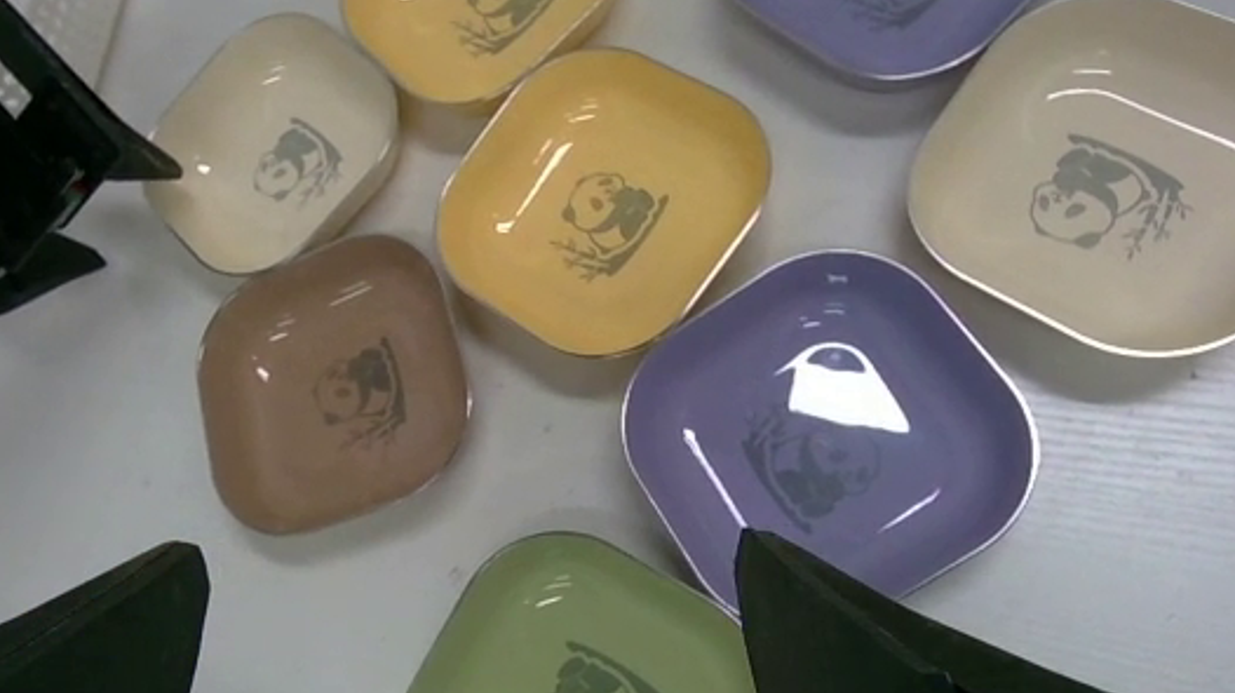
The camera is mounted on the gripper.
Question: Should a rope on the lavender plate at (829, 412) be pulled rightwards to centre it in the frame?
Answer: no

Question: I want a half-size crop that includes the lavender plate at (829, 412). Which half do I discard, left or right?
Answer: left

